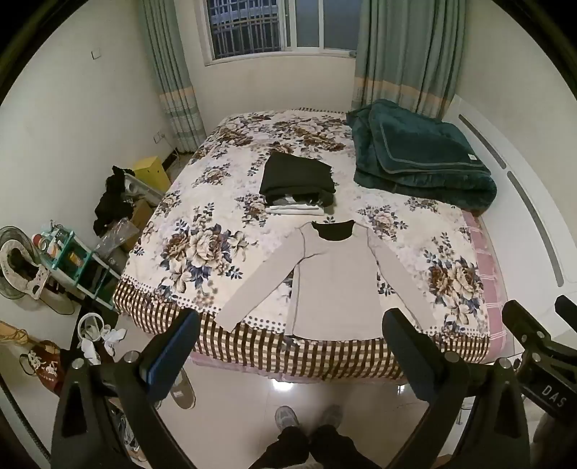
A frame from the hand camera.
How far does the beige long-sleeved shirt seen at column 334, row 280 lie from the point of view of this shot? Report lengths in mm. Number only.
305

Locate a floral bed with one point.
column 202, row 224

Any yellow box in view? Answer yes or no.
yes

Report the depth value at the folded dark green blanket. Report lengths in mm. Number only.
350

